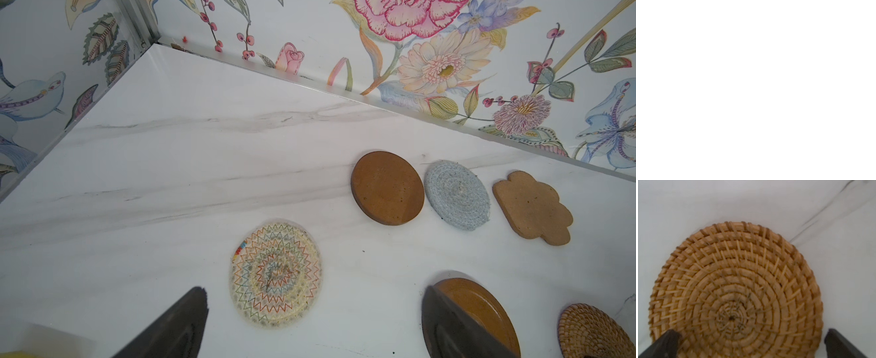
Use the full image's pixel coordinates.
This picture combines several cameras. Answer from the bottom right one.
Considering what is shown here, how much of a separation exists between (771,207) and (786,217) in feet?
0.035

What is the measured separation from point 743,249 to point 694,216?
0.122ft

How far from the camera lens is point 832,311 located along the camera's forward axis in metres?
0.106

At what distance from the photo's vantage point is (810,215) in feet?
0.318

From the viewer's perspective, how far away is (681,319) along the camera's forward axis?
9.7cm

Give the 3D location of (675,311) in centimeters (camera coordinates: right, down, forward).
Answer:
(-4.9, 2.3, 9.6)

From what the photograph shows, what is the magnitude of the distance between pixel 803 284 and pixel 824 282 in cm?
1.8

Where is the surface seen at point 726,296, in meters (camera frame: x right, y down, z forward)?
(-0.018, 0.015, 0.097)

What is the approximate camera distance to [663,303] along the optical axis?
0.096 m

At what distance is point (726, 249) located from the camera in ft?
0.301

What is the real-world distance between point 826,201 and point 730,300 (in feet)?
0.265

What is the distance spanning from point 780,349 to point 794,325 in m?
0.016

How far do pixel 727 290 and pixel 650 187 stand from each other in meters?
0.077

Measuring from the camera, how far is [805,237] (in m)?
0.099

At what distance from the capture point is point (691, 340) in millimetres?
99

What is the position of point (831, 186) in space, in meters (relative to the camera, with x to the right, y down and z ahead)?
(0.045, -0.048, 0.095)

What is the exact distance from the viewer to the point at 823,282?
104 millimetres

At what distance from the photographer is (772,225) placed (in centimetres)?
9.8
